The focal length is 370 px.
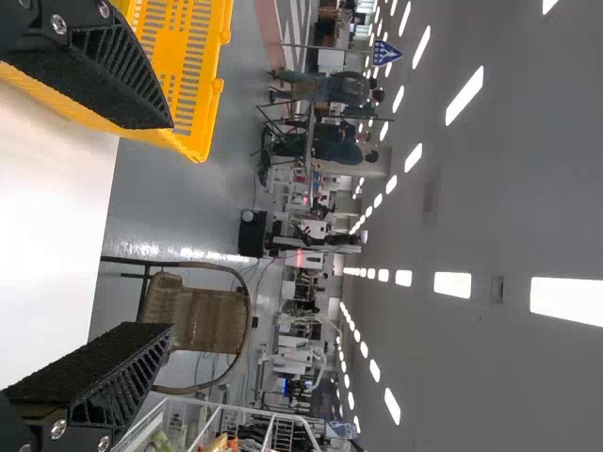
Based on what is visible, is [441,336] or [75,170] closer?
[75,170]

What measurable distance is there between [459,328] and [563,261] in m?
1.84

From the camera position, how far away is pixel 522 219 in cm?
313.7

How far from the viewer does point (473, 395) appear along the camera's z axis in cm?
368.6

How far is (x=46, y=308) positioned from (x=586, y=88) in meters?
3.23

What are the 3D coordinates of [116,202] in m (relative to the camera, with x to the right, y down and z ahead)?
(-0.979, -0.109, 1.912)

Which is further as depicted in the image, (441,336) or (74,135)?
(441,336)

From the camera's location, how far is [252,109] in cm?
460.5

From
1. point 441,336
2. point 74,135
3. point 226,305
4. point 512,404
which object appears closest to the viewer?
point 74,135

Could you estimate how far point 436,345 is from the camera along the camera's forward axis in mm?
4799

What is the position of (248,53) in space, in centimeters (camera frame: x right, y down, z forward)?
(-65.5, -195.4, 421.8)

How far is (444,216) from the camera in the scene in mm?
4986

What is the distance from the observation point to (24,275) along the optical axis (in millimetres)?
503

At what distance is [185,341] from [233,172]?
2.52 metres

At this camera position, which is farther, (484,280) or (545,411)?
(484,280)

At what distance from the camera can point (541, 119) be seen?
300.7cm

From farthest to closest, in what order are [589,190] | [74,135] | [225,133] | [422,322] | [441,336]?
1. [422,322]
2. [441,336]
3. [225,133]
4. [589,190]
5. [74,135]

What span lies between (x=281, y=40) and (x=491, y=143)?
139.31 inches

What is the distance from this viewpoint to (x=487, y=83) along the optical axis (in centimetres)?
409.3

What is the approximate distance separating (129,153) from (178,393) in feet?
4.13

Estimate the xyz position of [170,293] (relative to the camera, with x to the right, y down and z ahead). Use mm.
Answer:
(-626, 322, 1710)

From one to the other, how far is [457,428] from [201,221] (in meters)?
3.46

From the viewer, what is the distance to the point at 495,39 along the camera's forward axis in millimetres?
4007
